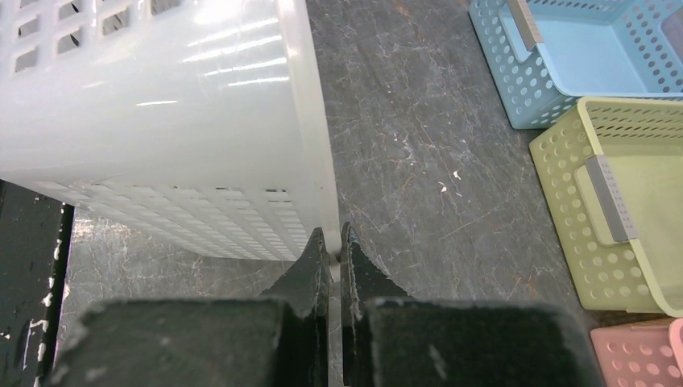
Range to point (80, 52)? 0.093 m.
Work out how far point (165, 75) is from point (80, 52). 0.027 m.
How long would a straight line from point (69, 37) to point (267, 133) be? 0.061 m.
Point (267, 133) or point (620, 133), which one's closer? Point (267, 133).
